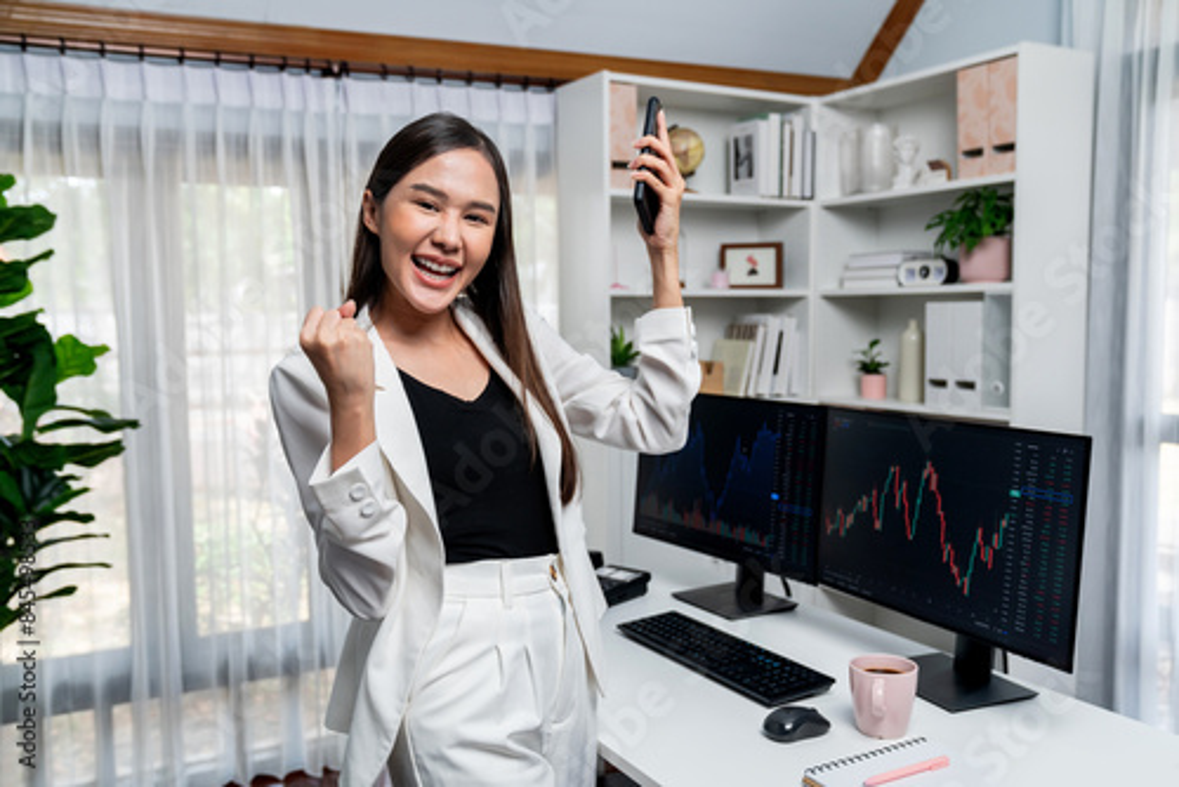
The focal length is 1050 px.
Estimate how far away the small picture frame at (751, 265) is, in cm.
364.3
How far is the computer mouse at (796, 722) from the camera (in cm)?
148.8
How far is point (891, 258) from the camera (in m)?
3.437
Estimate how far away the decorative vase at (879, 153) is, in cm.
346.1
